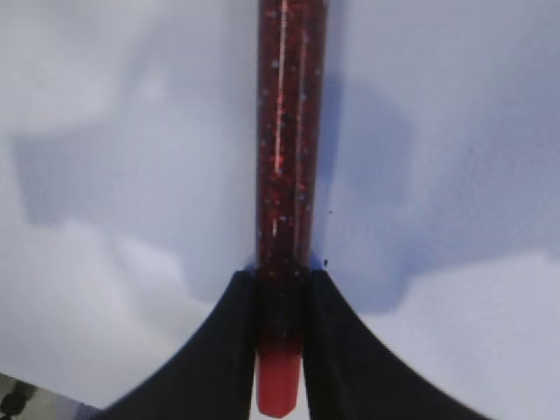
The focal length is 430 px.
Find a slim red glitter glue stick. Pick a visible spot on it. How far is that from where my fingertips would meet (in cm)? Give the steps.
Where the fingertips would meet: at (277, 283), depth ≈ 12.1 cm
Slim red glitter glue stick: at (292, 25), depth ≈ 8.3 cm
Ahead = object depth − fingertip depth = 8.3 − 12.1 = -3.8 cm
Right of the fingertips ≈ 0.3 cm
Down from the fingertips ≈ -5.8 cm
Total distance = √(ahead² + right² + down²) = √((-3.8)² + 0.3² + (-5.8)²) = 6.9 cm
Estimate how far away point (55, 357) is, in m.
0.147
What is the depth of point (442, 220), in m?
0.112
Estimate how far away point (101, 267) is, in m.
0.131
